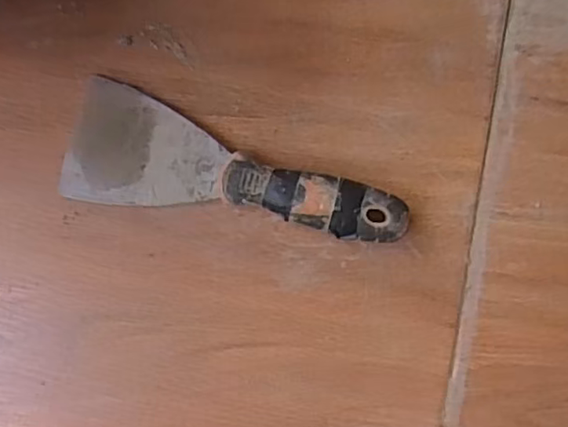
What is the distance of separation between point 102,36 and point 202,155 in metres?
0.10

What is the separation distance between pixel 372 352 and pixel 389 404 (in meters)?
0.03

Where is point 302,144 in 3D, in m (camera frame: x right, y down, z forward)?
(0.011, -0.042, 0.363)

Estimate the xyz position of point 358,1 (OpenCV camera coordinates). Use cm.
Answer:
(4.5, -12.9, 36.5)

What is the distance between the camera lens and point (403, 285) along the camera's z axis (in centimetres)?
36.2

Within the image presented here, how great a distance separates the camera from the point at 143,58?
0.36 metres

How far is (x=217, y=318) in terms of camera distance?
1.176 ft

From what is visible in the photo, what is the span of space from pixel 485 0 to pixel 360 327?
0.21 meters

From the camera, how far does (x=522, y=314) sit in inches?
14.43

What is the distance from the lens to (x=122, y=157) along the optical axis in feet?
1.16

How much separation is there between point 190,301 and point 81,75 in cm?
15.0

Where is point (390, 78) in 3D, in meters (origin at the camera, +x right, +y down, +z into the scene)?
(0.065, -0.083, 0.365)

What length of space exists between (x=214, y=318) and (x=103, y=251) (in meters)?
0.08

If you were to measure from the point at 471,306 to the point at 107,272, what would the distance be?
0.22 meters

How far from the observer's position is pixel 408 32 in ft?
1.20

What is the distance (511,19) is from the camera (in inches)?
14.58

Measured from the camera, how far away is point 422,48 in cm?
36.6

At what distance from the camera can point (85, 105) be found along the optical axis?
1.169 feet
